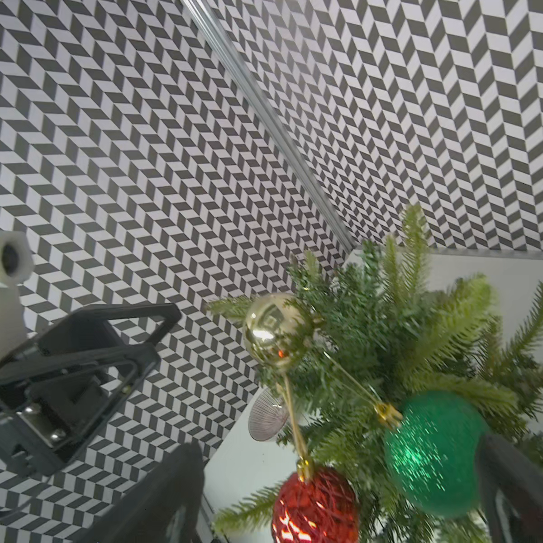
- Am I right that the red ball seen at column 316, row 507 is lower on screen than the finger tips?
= yes
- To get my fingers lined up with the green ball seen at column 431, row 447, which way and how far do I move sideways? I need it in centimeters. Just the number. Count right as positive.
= +5.5
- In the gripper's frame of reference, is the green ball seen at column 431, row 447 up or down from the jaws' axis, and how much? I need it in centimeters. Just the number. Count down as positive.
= +5.1
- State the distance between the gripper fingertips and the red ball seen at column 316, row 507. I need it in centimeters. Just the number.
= 12.6
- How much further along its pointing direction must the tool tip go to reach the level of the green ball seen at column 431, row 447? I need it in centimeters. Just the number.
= 4.0
